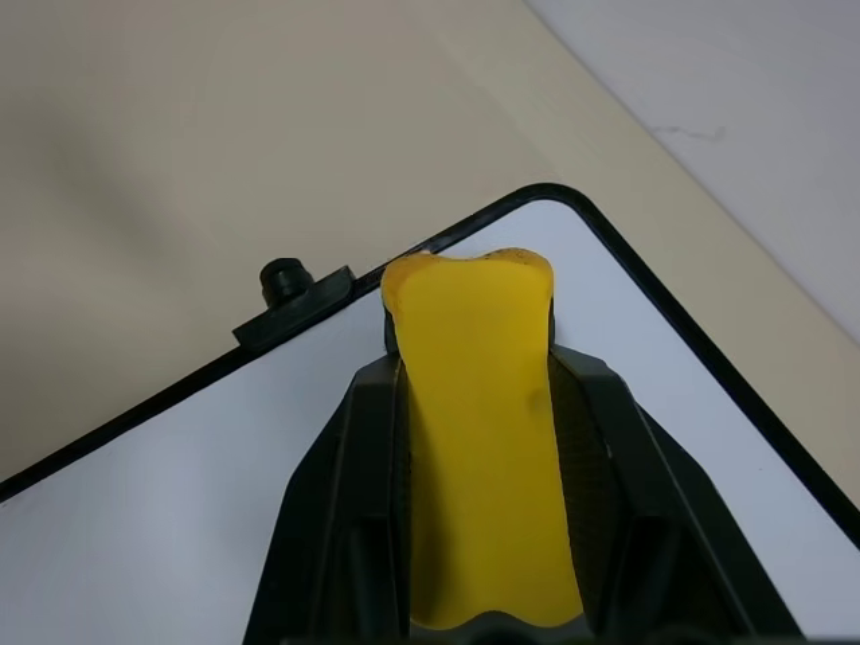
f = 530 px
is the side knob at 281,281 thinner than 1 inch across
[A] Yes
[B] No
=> A
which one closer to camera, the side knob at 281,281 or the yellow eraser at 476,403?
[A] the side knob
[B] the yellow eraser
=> B
